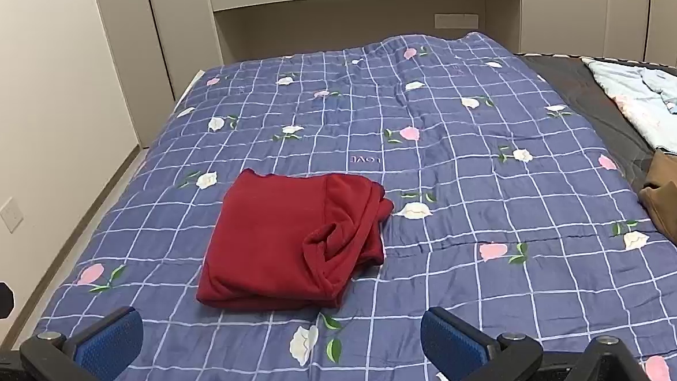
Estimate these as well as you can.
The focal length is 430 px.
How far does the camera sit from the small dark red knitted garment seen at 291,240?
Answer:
Approximately 0.547 m.
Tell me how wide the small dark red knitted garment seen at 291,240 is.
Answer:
Approximately 0.224 m.
